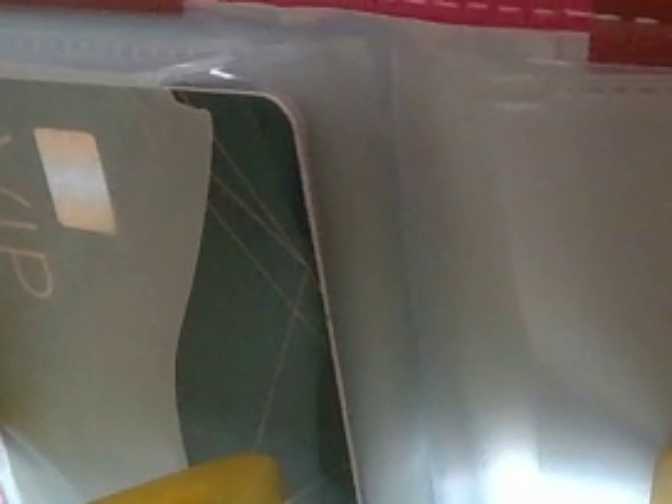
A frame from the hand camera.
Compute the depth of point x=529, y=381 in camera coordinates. I'd estimate 3.6 inches.
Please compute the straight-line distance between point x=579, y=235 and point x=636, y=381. approx 0.6 inches
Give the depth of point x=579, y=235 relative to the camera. Around 3.2 inches.
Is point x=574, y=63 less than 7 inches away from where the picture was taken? Yes.
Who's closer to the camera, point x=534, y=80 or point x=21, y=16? Point x=534, y=80 is the nearer one.
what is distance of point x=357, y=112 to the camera Depth: 3.4 inches.
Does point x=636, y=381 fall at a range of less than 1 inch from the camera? No.
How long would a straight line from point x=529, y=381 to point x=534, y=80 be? They're about 1.2 inches apart.
